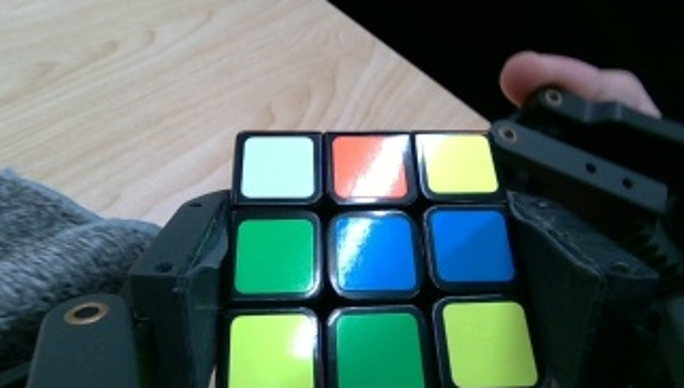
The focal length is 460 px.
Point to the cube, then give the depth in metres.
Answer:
(378, 254), 0.091 metres

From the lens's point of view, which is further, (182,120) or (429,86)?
(429,86)

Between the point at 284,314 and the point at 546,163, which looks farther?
the point at 546,163

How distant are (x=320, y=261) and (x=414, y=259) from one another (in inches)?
0.72

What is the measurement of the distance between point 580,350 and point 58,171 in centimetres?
23.4

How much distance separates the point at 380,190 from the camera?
0.322 feet

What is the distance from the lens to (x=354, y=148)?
10.3cm

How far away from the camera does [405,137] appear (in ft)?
0.347

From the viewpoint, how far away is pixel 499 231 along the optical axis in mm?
94

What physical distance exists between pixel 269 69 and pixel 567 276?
1.044 ft

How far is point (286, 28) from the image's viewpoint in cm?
41.0

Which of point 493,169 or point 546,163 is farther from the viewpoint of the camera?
point 546,163

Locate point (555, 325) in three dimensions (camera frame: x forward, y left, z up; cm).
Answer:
(7.9, -3.6, -2.2)

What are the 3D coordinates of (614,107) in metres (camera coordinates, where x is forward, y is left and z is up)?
(0.134, -0.076, 0.024)

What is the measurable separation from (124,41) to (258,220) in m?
0.269

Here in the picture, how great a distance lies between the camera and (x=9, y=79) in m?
0.243

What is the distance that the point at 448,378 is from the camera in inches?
3.10

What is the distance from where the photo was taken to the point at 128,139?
0.254m
